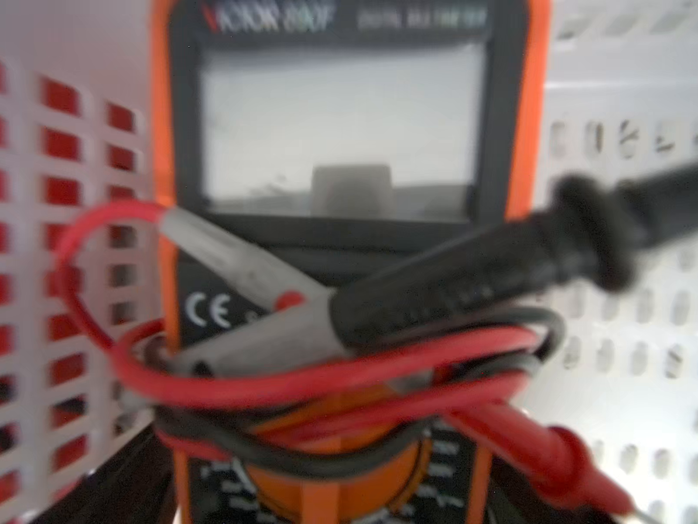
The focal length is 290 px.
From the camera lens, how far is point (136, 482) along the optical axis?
0.211ft

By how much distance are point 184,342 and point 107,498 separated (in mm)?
32

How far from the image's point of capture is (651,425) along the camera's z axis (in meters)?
0.103

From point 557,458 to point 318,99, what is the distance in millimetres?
73

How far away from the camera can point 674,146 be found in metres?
0.092

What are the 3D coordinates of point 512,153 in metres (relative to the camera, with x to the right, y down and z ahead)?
(0.031, -0.019, 0.058)

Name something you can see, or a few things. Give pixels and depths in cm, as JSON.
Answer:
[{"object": "orange multimeter", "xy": [339, 113], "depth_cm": 6.0}]

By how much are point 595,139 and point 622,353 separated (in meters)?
0.064

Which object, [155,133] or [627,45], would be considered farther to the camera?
[627,45]

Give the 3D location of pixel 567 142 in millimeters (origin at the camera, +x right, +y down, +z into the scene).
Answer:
(66, -34, 94)

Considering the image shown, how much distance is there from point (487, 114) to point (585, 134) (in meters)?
0.058

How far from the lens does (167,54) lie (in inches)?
2.24

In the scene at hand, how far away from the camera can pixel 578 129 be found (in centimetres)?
9.3

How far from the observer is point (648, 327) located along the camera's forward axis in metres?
0.100

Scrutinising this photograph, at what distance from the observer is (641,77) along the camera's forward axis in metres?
0.089

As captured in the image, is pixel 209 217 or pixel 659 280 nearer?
pixel 209 217

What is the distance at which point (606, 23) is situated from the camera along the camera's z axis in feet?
0.276

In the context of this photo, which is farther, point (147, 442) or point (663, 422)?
point (663, 422)
